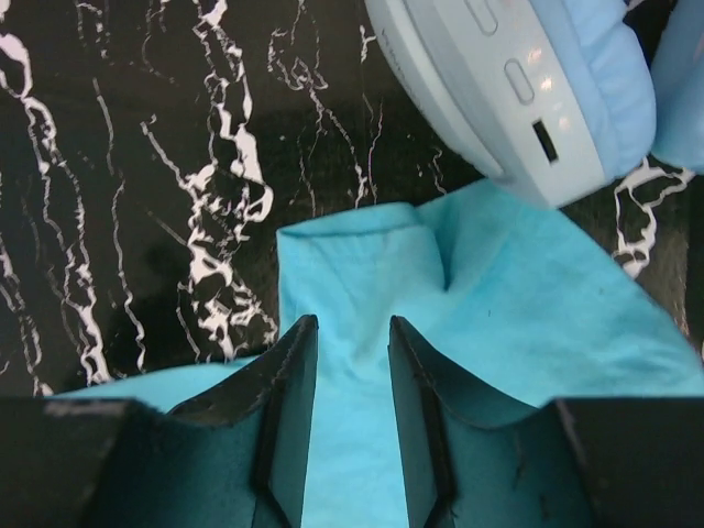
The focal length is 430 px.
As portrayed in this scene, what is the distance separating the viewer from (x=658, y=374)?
198mm

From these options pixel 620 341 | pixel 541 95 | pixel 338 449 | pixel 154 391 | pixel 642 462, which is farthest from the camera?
pixel 154 391

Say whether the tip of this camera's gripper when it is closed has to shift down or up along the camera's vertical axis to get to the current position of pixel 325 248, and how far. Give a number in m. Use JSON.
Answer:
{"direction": "up", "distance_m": 0.030}

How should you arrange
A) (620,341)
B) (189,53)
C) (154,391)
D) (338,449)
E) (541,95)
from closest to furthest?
(541,95), (620,341), (189,53), (338,449), (154,391)

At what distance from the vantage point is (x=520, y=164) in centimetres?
13.1

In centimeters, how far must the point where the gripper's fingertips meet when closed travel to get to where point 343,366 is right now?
10.0

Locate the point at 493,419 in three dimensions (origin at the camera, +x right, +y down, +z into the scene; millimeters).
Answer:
(20, 23, 64)

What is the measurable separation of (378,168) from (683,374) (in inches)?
6.77

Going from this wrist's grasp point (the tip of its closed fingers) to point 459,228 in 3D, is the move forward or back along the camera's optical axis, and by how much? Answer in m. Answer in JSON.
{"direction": "forward", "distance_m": 0.058}

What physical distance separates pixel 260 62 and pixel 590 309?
0.205 meters

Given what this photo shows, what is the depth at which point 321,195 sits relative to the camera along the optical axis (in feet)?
0.747

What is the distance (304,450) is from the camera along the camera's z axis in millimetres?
122

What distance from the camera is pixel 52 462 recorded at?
3.1 centimetres

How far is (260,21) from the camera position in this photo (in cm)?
21.6

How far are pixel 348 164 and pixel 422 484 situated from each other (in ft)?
0.553

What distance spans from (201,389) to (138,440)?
25.4 centimetres

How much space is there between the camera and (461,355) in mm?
223

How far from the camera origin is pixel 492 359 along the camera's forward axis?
0.720 ft

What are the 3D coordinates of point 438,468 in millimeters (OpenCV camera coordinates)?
(13, 32, 68)

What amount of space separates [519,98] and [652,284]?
0.436 feet

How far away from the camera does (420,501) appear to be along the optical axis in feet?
0.286

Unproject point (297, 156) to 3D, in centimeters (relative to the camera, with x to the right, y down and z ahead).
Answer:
(-3.1, -5.9, 22.6)

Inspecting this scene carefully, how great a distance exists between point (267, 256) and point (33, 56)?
18.5 cm

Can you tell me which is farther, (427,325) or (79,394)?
(79,394)

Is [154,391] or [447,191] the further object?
[154,391]

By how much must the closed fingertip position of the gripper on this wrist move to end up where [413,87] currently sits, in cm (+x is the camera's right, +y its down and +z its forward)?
(2.1, -8.2, 0.0)
